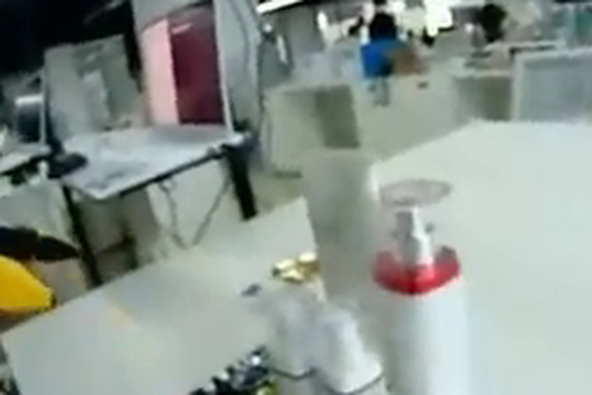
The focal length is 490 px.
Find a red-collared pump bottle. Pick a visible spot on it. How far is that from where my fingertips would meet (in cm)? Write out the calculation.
Where the fingertips would meet: pixel (375, 394), depth ≈ 12.8 cm
Red-collared pump bottle: pixel (417, 269), depth ≈ 23.8 cm
Ahead = object depth - fingertip depth = 23.8 - 12.8 = 11.0 cm
Right of the fingertips ≈ 2.9 cm
Down from the fingertips ≈ -1.8 cm
Total distance = sqrt(ahead^2 + right^2 + down^2) = sqrt(11.0^2 + 2.9^2 + (-1.8)^2) = 11.5 cm
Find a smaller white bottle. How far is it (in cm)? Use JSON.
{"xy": [349, 375], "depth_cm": 22.5}
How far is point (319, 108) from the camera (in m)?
3.82
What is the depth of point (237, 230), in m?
0.76
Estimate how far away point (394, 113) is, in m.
3.02
